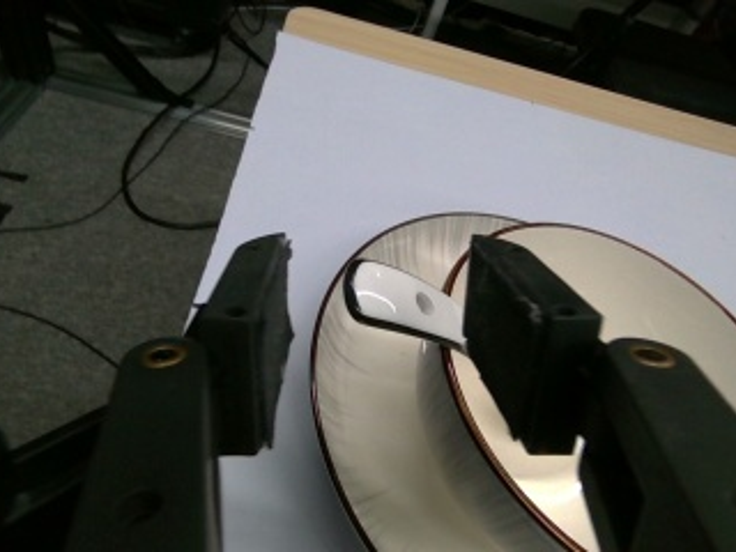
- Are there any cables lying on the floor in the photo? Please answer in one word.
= Yes
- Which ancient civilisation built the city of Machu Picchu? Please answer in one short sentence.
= Machu Picchu was built by the Inca civilisation.
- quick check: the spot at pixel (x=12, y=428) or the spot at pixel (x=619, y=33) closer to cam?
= spot at pixel (x=12, y=428)
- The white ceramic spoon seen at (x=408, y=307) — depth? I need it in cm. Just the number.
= 12.4
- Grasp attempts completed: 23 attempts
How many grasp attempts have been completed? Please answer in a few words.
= 23 attempts
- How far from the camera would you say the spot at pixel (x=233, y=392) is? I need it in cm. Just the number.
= 7.9
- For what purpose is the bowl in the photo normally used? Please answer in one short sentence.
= A bowl is normally used to hold or serve food such as soup or rice.
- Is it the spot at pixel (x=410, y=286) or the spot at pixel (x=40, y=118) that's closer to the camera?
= spot at pixel (x=410, y=286)
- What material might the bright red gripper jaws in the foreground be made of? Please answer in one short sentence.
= The gripper jaws in the foreground are black, not bright red.
